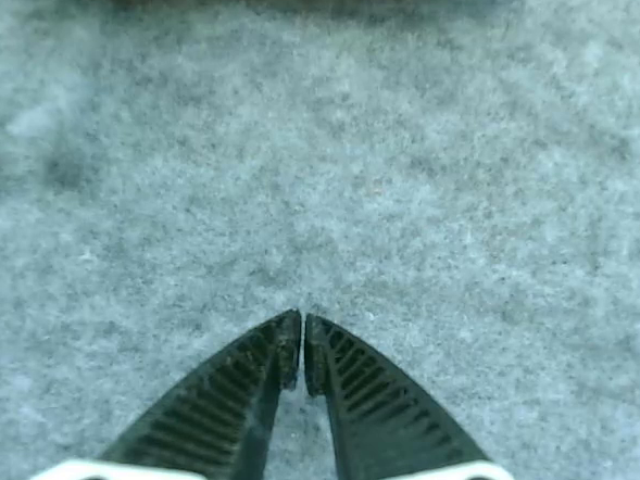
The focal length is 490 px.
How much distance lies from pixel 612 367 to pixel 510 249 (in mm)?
43

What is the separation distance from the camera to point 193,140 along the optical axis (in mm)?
142

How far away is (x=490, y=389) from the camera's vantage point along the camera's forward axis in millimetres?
134

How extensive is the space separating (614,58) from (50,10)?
0.169 meters

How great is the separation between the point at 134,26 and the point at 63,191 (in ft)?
0.172

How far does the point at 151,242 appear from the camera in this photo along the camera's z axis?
0.453 ft

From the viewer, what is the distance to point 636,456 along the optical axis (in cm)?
13.1

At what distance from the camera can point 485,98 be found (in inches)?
5.67

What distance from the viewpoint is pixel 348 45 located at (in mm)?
145

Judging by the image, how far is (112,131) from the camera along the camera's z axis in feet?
0.466

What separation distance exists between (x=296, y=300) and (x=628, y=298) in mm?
95

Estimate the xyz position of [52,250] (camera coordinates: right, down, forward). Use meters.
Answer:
(-0.073, 0.003, 0.138)

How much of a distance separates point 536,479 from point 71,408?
0.125 m

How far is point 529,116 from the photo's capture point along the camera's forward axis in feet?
0.471

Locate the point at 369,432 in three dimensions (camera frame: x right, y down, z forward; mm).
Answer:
(9, 34, 86)

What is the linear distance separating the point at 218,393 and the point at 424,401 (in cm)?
3.9

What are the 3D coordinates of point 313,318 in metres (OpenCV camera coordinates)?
(-0.002, 0.021, 0.130)

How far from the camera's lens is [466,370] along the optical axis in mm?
134
